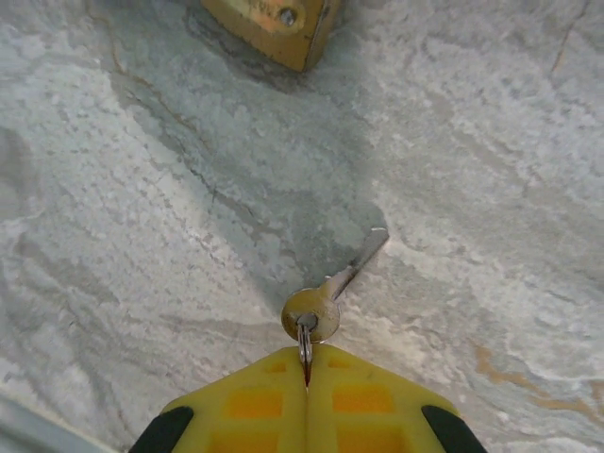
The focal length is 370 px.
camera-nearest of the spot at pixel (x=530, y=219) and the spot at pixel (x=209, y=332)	spot at pixel (x=530, y=219)
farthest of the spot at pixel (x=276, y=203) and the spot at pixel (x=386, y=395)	spot at pixel (x=276, y=203)
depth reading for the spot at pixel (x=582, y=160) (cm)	8
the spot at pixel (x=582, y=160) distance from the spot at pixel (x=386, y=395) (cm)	6
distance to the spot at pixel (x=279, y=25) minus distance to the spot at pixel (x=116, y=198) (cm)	-3
